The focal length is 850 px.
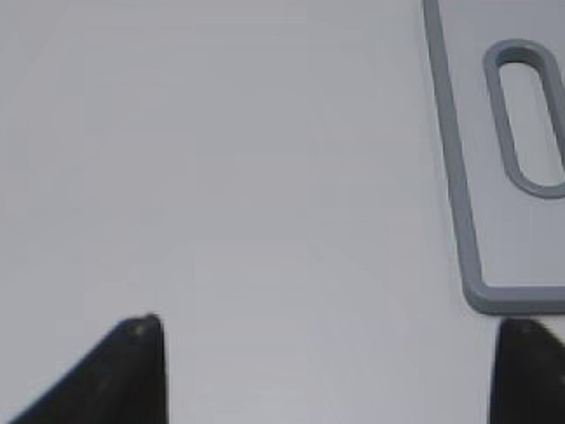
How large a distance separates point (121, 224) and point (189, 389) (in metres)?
0.095

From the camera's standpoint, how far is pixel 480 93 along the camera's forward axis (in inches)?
17.79

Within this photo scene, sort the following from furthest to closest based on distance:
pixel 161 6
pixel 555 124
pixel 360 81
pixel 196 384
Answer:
pixel 161 6
pixel 360 81
pixel 555 124
pixel 196 384

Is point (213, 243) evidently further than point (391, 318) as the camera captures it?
Yes

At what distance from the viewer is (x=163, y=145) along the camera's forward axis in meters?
0.450

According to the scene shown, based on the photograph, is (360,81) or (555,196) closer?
(555,196)

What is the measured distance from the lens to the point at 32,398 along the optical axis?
0.370 meters

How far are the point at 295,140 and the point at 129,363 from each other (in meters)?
0.350

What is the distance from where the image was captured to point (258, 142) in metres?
0.448

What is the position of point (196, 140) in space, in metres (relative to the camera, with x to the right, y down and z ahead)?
(-0.046, -0.038, 0.451)

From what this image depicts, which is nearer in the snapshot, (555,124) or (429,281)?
(429,281)

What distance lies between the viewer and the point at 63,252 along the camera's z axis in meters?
0.414

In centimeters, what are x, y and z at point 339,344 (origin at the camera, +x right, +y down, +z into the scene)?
(2.5, 5.7, 37.6)

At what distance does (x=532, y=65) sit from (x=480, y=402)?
0.203 meters

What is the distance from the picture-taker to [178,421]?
0.360m

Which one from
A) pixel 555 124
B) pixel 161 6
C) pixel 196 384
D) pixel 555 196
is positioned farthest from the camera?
pixel 161 6

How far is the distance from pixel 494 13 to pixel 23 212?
0.283 meters

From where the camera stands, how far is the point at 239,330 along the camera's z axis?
383mm

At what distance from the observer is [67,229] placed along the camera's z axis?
42.1cm

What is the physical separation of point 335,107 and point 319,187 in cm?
5.5

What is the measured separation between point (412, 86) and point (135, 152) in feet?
0.507

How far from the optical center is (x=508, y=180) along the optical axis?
0.416 metres

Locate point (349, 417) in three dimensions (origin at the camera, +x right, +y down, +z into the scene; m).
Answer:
(0.028, 0.084, 0.356)
